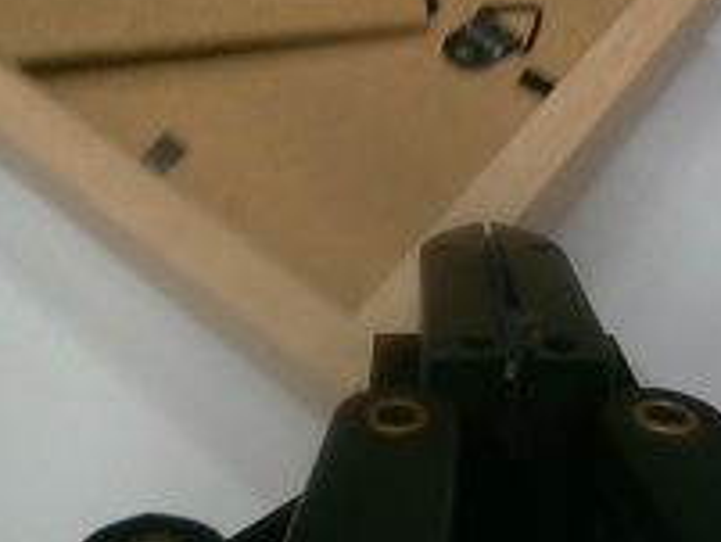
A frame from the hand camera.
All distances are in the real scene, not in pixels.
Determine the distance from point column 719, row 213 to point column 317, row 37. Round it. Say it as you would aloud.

Eight centimetres.

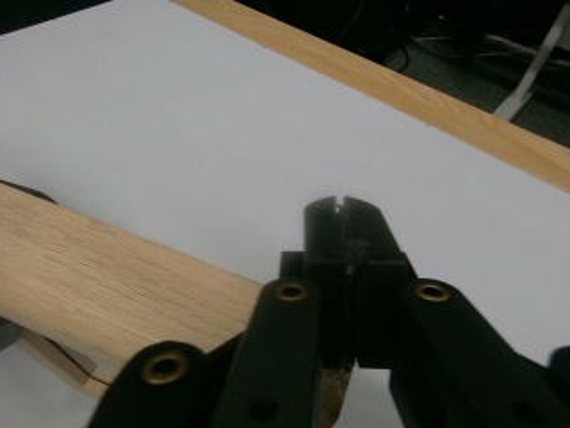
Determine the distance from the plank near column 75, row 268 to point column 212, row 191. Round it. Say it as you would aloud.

Twenty centimetres.

